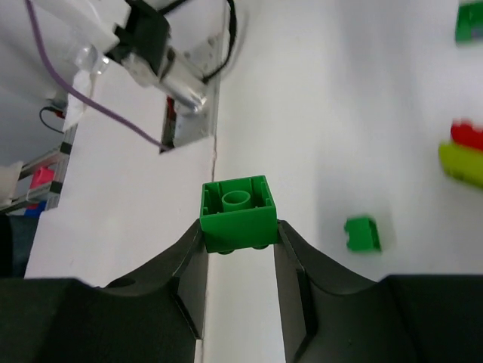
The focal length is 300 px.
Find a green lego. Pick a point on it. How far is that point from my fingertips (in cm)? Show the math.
Where the fingertips would meet: at (241, 228), depth ≈ 14.9 cm
Green lego: at (238, 212), depth ≈ 12.4 cm
Forward = object depth − fingertip depth = 12.4 − 14.9 = -2.5 cm
Right of the fingertips ≈ -0.1 cm
Down from the fingertips ≈ -1.0 cm
Distance = √(forward² + right² + down²) = √((-2.5)² + (-0.1)² + (-1.0)²) = 2.7 cm
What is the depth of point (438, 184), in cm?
26.2
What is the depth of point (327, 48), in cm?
37.8
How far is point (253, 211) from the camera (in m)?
0.123
